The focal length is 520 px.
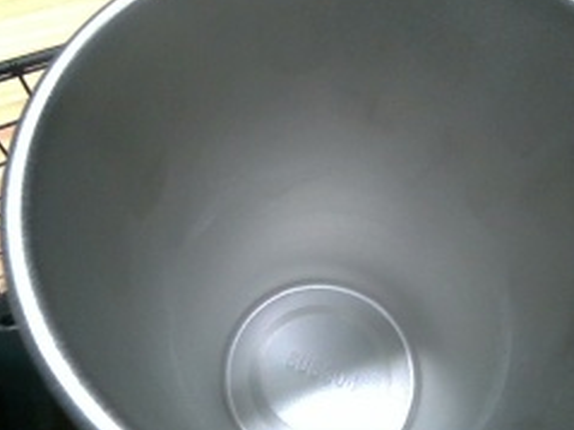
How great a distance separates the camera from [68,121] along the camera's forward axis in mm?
64

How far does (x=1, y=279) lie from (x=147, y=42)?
0.131 metres

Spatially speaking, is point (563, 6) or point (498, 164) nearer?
point (563, 6)

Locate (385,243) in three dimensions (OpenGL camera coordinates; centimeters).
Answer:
(2.3, -0.7, -12.3)

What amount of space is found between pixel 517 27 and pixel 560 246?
3.5 centimetres

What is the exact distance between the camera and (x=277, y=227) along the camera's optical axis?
0.398 ft

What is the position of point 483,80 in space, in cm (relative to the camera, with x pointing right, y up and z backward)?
(3.3, 2.3, -8.7)

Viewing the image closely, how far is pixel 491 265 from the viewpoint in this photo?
101 mm

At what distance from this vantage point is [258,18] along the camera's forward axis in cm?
8.5

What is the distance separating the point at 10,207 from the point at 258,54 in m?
0.051

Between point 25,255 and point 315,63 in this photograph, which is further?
point 315,63

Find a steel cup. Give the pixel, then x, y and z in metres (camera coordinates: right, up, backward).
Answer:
[371, 227], at (0.020, -0.003, -0.122)

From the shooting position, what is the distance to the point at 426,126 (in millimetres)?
99

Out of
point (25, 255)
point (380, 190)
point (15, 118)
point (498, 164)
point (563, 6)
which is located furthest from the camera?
point (15, 118)

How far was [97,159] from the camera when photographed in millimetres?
71

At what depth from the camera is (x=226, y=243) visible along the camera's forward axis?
0.369 ft

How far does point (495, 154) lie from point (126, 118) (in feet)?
0.207

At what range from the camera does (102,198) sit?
7.3cm
